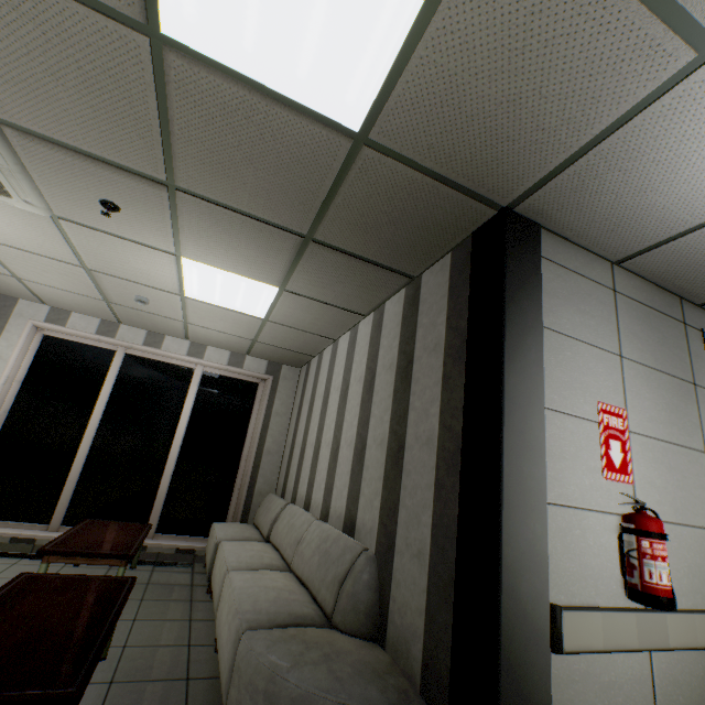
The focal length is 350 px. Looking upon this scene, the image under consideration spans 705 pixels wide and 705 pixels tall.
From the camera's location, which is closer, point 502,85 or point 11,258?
point 502,85

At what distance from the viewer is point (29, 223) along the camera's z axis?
10.4 ft

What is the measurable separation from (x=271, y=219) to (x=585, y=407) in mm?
2427

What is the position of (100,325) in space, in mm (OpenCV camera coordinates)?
(-3969, -426, 5559)

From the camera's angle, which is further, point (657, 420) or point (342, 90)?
point (657, 420)

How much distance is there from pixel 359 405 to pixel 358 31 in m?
2.81

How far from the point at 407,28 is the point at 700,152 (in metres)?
1.50

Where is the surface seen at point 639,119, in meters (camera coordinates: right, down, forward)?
(1.28, -1.04, 1.58)

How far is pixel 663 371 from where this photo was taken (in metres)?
2.46

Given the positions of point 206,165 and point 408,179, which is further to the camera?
point 206,165

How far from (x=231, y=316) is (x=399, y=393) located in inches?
108

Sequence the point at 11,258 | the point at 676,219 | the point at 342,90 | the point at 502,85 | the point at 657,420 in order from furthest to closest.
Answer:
the point at 11,258, the point at 657,420, the point at 676,219, the point at 342,90, the point at 502,85

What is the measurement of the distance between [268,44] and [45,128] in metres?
1.61

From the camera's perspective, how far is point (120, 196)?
8.64 feet

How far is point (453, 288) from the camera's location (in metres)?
2.52

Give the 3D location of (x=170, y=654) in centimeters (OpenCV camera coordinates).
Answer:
(-149, 247, 288)

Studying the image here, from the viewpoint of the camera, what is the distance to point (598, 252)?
243 cm

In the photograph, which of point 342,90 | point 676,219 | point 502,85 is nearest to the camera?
point 502,85

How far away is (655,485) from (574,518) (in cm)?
76

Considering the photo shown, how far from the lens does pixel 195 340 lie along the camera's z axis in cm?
593

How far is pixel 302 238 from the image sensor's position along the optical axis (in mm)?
2785

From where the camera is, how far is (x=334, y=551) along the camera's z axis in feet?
9.52

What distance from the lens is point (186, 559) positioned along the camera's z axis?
5.25 m
